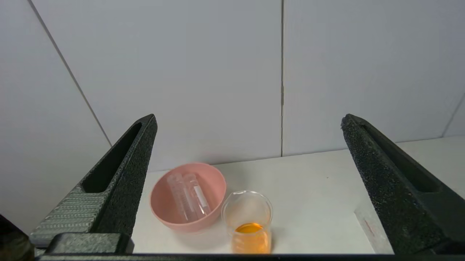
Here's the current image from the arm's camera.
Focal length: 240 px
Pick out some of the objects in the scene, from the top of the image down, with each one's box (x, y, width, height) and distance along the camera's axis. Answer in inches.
1. pink bowl: [150, 162, 77, 70]; 20.3 in
2. clear plastic tube: [167, 173, 31, 50]; 20.0 in
3. clear plastic tube: [183, 173, 28, 46]; 19.7 in

